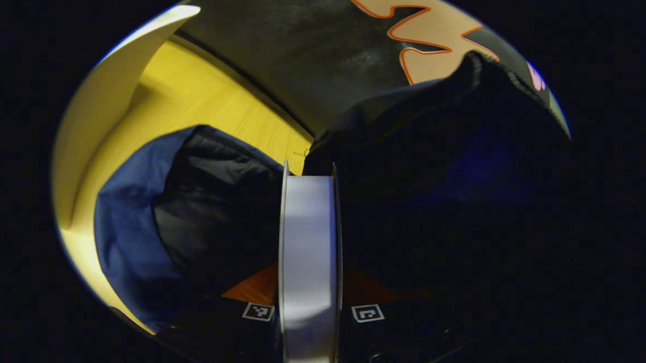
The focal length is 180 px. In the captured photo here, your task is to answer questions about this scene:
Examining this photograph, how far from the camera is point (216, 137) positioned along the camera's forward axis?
0.130 metres

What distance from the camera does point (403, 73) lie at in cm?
27.0

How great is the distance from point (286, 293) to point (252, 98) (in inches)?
18.15

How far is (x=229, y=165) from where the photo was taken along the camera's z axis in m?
0.151

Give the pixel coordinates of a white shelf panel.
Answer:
[103,105]

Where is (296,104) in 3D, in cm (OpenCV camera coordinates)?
(-6.1, -21.2, 38.9)

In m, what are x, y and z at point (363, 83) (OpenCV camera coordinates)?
(0.086, -0.231, 0.308)

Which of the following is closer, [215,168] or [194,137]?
[194,137]

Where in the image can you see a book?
[310, 248]

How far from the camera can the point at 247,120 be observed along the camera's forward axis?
0.348 metres

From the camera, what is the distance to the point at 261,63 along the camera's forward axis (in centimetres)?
27.2

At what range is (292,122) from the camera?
1.588ft

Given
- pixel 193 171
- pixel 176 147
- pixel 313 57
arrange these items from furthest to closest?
pixel 313 57 → pixel 193 171 → pixel 176 147

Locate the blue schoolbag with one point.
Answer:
(125, 232)

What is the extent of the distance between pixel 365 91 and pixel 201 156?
34.3 centimetres

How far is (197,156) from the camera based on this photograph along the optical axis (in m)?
0.131

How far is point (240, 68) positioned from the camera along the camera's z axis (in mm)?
284

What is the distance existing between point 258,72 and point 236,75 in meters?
0.079

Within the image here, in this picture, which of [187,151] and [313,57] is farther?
[313,57]

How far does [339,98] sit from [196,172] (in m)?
0.339
